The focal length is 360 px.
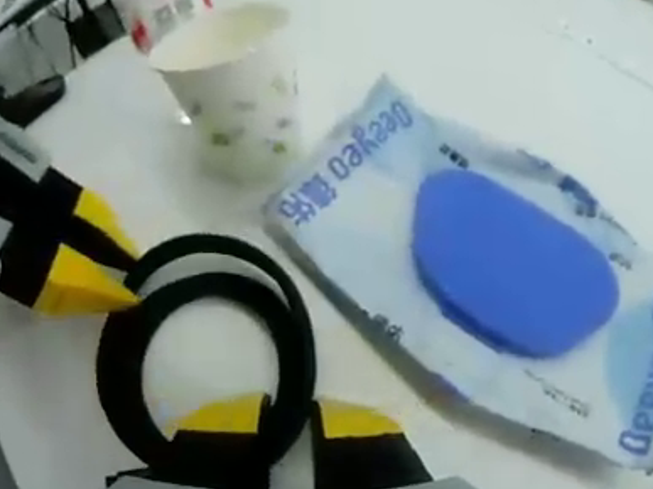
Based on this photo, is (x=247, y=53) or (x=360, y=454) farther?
(x=247, y=53)

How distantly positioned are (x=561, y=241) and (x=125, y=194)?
24.8 centimetres

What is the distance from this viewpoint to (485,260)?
140 millimetres

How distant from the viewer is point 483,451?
0.363 feet

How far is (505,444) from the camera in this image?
0.363 ft

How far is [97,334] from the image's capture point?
0.498 feet

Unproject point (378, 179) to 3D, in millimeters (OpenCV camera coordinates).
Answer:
(26, -31, 172)

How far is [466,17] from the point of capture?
11.63 inches

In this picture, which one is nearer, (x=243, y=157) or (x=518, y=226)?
(x=518, y=226)

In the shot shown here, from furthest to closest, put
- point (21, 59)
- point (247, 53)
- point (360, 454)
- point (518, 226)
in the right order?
point (21, 59), point (518, 226), point (247, 53), point (360, 454)

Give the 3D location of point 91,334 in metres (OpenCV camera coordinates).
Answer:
(-0.119, 0.048, 0.152)

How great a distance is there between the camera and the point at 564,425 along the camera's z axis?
9.4 centimetres

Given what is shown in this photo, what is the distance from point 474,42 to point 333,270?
257 mm

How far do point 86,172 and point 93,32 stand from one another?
4.909ft

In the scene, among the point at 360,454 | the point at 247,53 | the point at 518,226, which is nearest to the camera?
the point at 360,454

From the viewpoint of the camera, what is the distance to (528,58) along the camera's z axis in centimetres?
24.7

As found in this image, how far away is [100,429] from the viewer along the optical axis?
0.125 meters

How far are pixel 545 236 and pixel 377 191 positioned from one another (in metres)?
0.084

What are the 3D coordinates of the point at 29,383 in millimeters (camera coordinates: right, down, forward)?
(-162, 80, 137)

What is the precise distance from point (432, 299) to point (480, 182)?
0.215ft

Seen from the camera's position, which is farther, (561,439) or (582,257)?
(582,257)

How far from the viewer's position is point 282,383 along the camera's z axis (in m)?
0.132

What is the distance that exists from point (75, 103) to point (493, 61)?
1.363ft
